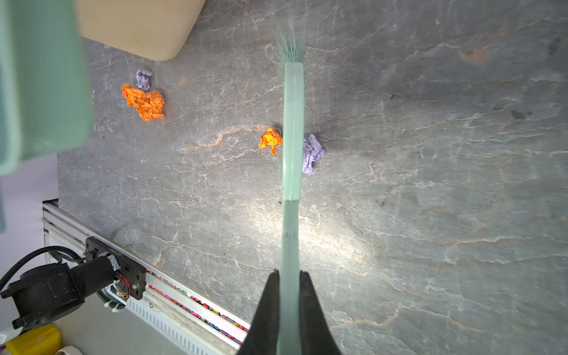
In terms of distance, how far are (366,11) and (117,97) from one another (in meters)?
0.462

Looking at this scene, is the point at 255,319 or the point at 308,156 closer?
the point at 255,319

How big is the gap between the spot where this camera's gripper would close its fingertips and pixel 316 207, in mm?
177

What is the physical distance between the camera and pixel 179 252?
375 mm

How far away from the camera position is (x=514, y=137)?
0.619 ft

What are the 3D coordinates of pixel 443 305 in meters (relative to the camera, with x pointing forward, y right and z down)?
(0.225, 0.176, 0.142)

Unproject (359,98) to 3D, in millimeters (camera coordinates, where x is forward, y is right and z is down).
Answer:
(234, 85, -80)

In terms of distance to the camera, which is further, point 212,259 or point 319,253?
point 212,259

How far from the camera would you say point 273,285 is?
0.269 ft

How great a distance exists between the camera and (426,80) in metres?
0.209

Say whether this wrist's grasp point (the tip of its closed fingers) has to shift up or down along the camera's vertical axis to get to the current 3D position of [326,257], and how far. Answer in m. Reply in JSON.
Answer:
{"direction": "down", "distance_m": 0.058}

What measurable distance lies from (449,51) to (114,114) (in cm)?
55.1

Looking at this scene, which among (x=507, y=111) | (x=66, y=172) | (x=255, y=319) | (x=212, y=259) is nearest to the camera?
(x=255, y=319)

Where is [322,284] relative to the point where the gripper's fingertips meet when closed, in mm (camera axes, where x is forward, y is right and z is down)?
(181, 49, 96)

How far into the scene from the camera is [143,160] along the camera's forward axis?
0.386 metres

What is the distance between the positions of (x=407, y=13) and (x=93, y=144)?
2.006 feet

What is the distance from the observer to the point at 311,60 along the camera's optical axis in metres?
0.249

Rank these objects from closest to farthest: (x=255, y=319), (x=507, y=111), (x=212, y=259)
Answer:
1. (x=255, y=319)
2. (x=507, y=111)
3. (x=212, y=259)

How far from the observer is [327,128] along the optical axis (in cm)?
25.1

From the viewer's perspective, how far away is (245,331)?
344 millimetres

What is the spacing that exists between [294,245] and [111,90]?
506 millimetres

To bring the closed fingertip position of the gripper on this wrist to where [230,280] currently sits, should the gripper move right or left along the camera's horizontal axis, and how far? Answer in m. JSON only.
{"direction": "left", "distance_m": 0.095}

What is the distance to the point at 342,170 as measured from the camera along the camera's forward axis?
0.818 feet

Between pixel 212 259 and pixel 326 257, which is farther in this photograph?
pixel 212 259

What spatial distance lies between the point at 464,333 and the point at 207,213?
36.6cm

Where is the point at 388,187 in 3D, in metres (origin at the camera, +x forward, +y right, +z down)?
(0.232, 0.118, 0.017)

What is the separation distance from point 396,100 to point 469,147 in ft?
0.273
